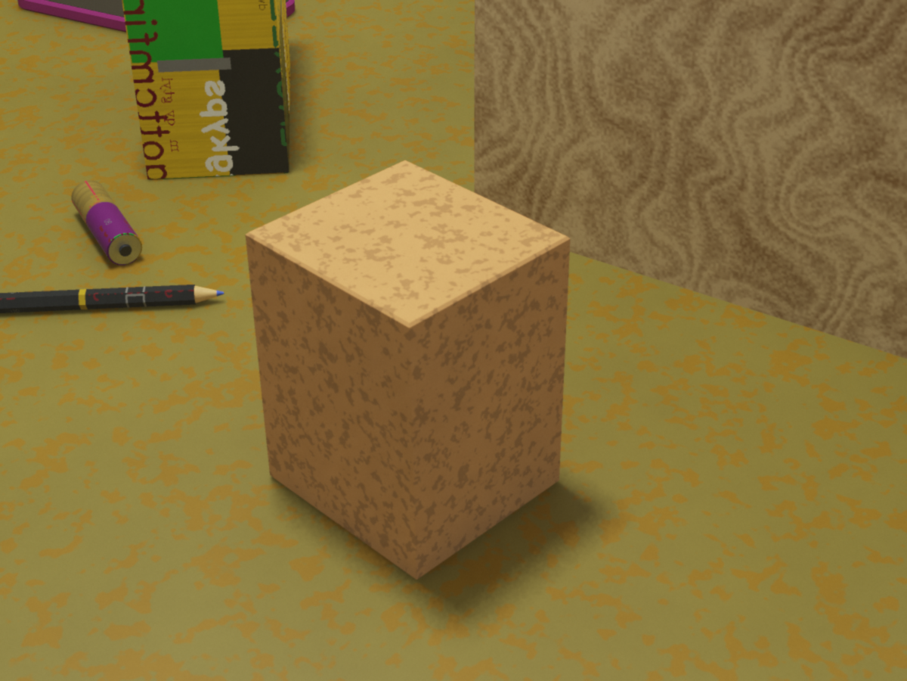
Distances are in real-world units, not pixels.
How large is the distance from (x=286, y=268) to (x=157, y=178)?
24.4 centimetres

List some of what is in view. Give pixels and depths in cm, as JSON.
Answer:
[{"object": "box", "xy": [411, 359], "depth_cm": 37.8}]

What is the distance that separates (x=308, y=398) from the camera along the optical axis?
424 mm

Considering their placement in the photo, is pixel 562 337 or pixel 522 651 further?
pixel 562 337

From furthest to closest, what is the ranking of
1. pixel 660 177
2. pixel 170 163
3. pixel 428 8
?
pixel 428 8
pixel 170 163
pixel 660 177

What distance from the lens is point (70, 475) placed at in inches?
18.24

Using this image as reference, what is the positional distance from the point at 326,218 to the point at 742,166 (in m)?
0.172

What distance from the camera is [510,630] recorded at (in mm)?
406

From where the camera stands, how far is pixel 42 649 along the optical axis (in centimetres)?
40.1

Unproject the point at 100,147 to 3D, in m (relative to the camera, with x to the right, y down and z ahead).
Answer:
(-0.160, -0.088, 0.654)

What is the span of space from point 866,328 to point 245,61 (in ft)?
0.896

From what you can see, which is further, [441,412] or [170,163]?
[170,163]

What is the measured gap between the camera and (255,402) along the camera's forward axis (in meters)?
0.495

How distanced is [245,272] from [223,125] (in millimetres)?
84

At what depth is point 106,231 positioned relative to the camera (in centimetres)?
56.6

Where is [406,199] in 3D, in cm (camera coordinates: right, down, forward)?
(-1.4, -4.2, 42.6)

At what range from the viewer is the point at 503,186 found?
57.8 cm

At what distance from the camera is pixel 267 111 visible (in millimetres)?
613
